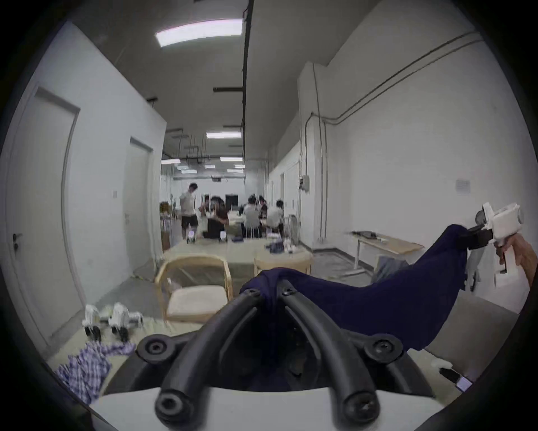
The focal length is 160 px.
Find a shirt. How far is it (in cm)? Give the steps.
Pixel: (275, 214)
Endpoints: (275, 206), (275, 227)
Apparent size = 227 − 206 = 21 px
Real size ≈ 59.0 cm
Depth = focal length × real size / apparent size = 160 × 59.0 / 21 = 449.5 cm
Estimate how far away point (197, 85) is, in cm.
385.2
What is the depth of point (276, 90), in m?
4.495
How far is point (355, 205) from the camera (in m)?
2.984
